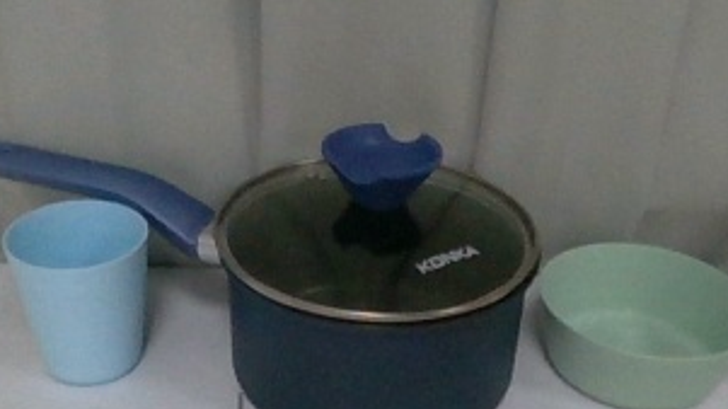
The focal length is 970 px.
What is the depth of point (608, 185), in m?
0.580
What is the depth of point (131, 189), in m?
0.549
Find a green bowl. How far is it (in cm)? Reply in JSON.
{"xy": [649, 327], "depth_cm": 58.8}
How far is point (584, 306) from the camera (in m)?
0.592
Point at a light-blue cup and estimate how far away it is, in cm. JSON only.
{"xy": [64, 303], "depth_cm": 50.5}
